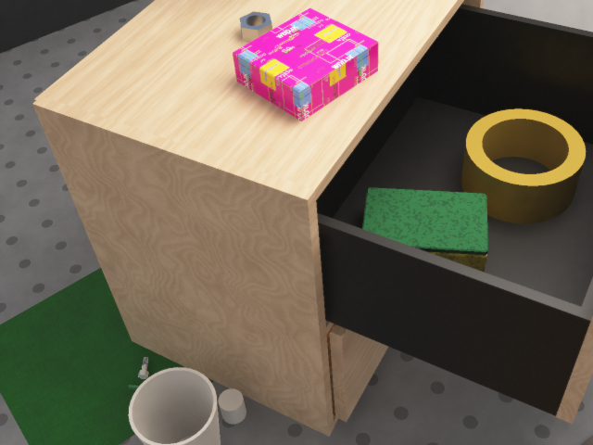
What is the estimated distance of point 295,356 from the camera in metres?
0.652

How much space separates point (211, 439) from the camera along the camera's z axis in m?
0.659

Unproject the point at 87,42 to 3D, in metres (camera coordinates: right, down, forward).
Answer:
(-0.353, -0.304, 1.253)

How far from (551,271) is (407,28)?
0.239 metres

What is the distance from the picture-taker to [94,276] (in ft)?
2.941

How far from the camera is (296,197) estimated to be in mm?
494

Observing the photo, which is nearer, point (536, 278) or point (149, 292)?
point (536, 278)

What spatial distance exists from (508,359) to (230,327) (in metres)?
0.259

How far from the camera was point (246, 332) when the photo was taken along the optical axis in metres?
0.668

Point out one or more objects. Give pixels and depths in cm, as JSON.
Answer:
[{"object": "sponge", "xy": [432, 222], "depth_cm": 63.9}, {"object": "box", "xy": [306, 63], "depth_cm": 54.8}]

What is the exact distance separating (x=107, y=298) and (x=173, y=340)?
145 mm

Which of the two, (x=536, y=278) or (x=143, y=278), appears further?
(x=143, y=278)

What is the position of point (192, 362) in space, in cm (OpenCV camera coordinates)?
(-11.0, 14.8, 78.2)

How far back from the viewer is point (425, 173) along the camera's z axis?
72.5 cm

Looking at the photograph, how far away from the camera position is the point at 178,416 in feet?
2.353

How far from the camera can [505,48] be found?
2.337 feet

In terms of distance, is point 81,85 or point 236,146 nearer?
point 236,146

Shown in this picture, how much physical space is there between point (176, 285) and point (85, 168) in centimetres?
13.6
